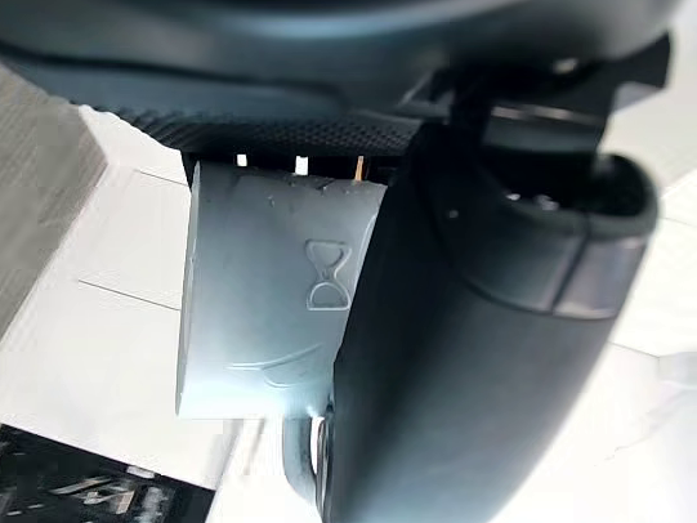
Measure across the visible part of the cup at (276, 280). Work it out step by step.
Physical size: about 5.8 cm
Endpoints: (260, 414), (290, 174)
Size in pixels = sqrt((290 - 260)^2 + (414 - 174)^2) = 242 px
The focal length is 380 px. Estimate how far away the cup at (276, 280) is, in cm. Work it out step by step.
Distance from the camera = focal length * physical size / size in pixels = 380 * 5.8 / 242 = 9.1 cm
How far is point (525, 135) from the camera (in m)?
0.045
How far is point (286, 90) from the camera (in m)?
0.048
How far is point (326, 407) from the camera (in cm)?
9.2
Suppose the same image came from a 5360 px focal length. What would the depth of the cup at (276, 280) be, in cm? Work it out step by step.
Distance from the camera = focal length * physical size / size in pixels = 5360 * 5.8 / 242 = 128.5 cm
